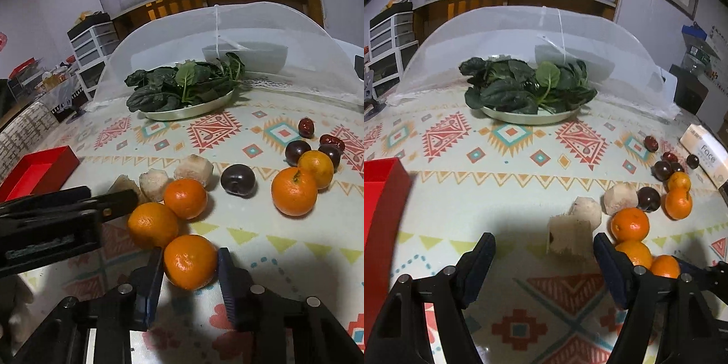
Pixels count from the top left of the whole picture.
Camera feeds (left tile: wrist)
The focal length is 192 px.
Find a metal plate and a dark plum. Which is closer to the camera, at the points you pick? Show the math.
Metal plate: pixel (192, 111), depth: about 24.9 cm
Dark plum: pixel (237, 180), depth: about 14.5 cm
Compare the depths: 14.5 < 24.9
Closer to the camera: dark plum
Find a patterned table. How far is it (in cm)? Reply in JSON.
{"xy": [301, 259], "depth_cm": 11.3}
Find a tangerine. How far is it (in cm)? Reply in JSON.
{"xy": [191, 262], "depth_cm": 10.3}
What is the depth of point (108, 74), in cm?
40.8
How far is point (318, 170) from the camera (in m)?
0.121
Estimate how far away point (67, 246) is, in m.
0.077
